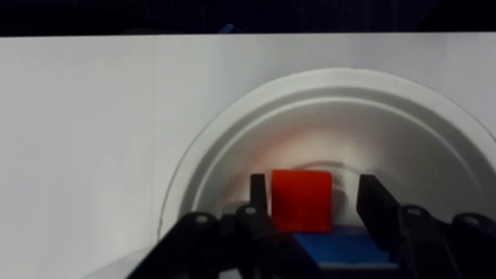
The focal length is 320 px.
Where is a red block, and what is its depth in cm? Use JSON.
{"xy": [301, 188], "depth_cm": 17.4}
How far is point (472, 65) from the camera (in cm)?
18.9
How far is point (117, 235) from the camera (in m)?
0.208
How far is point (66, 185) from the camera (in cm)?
21.3
